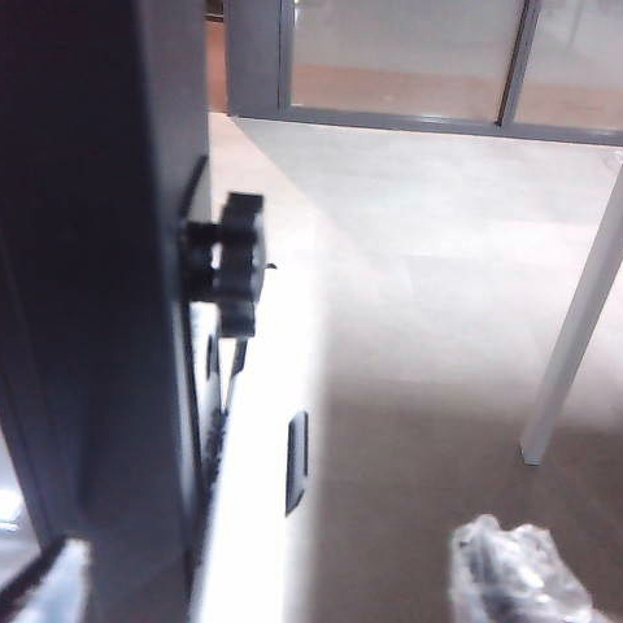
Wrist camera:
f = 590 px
(1) Is the gripper lined up with the dark frame post @ (x=97, y=260) to within 0.025 meters? Yes or no?
Solution: no
